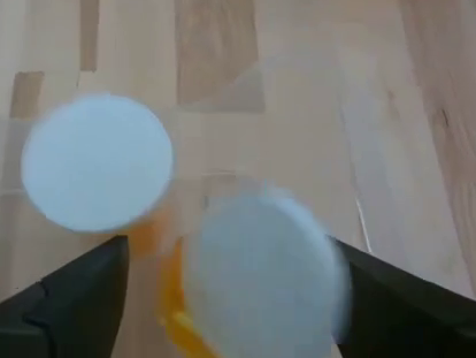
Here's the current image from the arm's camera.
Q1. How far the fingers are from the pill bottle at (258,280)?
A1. That's about 0.020 m.

